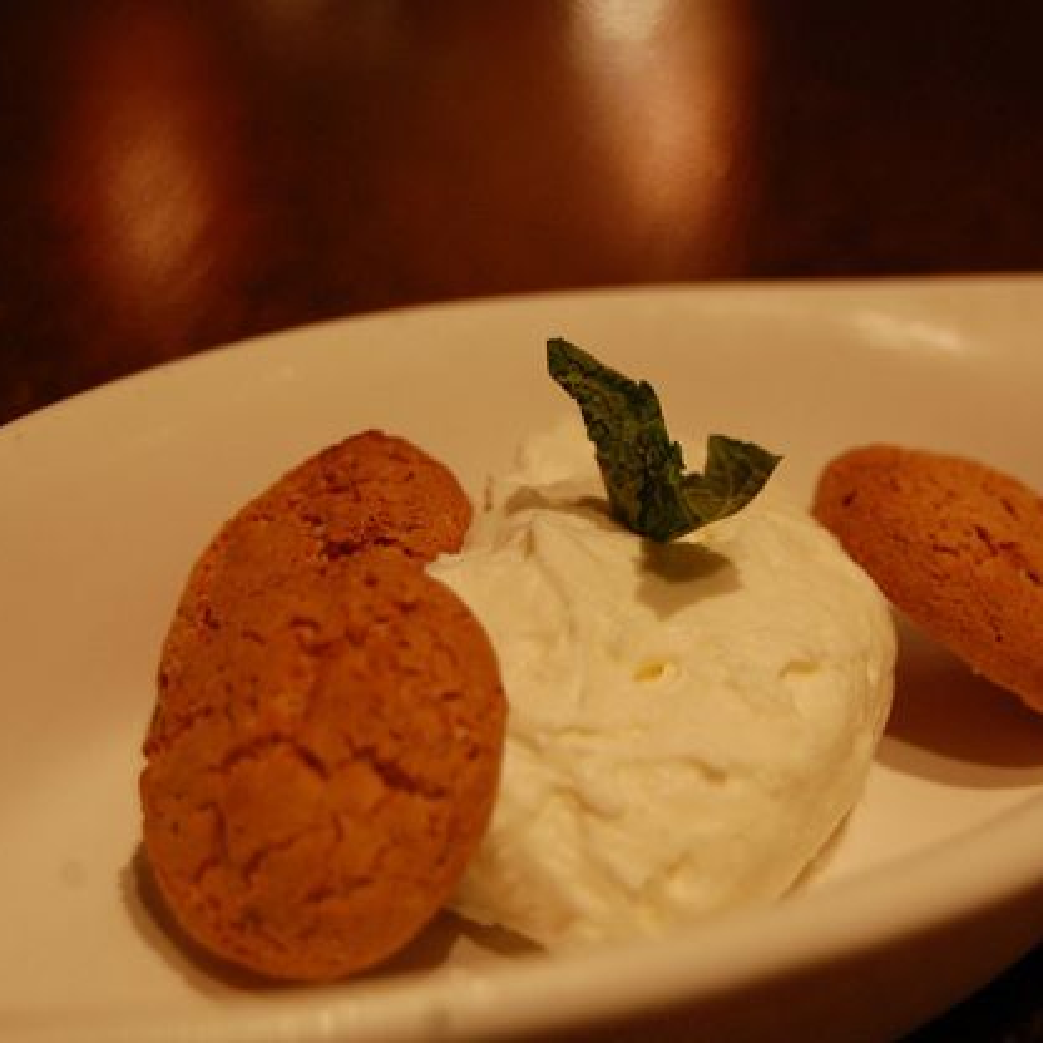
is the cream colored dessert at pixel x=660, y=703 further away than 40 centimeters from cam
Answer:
No.
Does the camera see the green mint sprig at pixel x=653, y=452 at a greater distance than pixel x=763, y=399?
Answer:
No.
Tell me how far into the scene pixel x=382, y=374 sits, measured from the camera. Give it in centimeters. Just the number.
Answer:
29.7
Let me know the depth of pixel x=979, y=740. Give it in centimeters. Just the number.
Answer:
27.4
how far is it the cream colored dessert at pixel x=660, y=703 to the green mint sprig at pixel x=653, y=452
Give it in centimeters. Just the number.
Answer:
3.3
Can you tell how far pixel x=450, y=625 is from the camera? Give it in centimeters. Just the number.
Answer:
22.0
